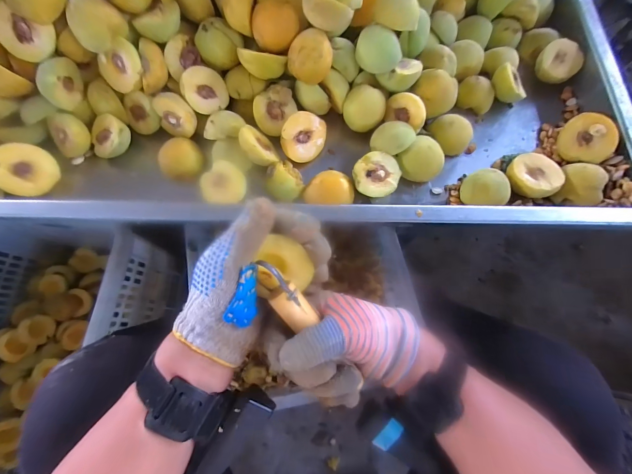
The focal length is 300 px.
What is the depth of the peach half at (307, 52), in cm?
37.8
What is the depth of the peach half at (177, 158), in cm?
40.0
